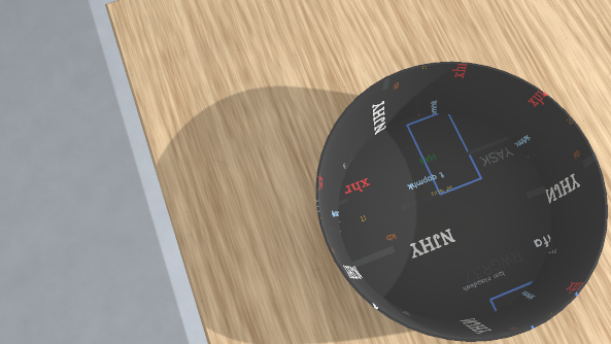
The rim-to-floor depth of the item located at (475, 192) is 4.5 cm.
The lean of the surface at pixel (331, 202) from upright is 18°.
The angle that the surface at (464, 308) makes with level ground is 0°.
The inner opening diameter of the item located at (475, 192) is 14.6 cm.
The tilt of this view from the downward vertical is 18°.
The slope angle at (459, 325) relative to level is 71°.
